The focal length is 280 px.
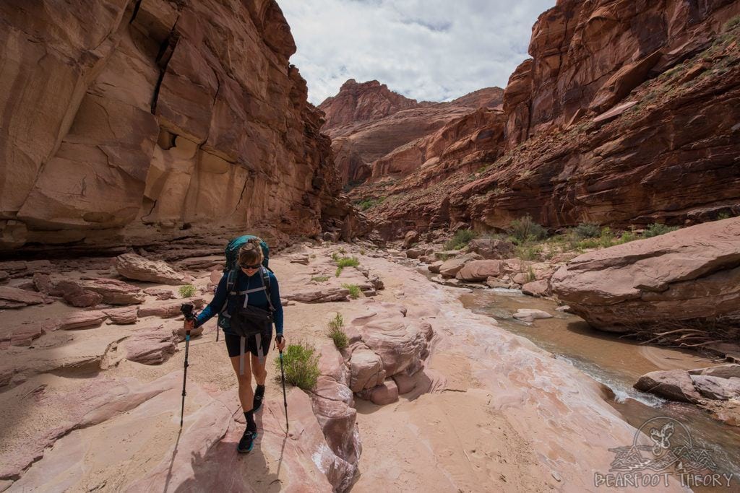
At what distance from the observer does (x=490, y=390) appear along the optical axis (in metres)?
4.00

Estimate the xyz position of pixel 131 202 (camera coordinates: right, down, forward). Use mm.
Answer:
(-5631, -1039, 6516)

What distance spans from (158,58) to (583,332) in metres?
13.4

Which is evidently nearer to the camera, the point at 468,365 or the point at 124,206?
the point at 468,365

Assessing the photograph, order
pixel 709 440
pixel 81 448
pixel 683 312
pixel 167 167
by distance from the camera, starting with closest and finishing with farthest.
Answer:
1. pixel 81 448
2. pixel 709 440
3. pixel 683 312
4. pixel 167 167

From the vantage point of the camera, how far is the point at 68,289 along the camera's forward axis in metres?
4.21

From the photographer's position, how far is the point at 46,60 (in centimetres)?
452

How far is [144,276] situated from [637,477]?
8.21 m

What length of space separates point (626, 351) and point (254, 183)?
42.2 ft

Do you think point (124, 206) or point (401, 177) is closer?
point (124, 206)

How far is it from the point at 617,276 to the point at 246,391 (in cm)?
844

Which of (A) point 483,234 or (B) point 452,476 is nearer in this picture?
(B) point 452,476

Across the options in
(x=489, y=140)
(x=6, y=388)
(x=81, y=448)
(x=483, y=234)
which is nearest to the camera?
(x=81, y=448)

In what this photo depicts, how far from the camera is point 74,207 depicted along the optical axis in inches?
221

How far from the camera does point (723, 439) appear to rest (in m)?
3.61

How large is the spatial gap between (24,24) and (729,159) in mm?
25083

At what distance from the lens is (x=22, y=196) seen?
4.87 meters

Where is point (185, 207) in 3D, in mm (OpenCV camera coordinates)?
(-5826, -1231, 8719)

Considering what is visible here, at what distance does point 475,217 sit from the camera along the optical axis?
29.0 meters

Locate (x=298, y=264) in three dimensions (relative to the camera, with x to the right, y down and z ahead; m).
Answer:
(-2.79, 0.71, 10.84)

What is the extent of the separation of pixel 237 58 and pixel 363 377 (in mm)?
12289

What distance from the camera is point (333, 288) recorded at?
6.77 m

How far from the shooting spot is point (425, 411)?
3.42 m
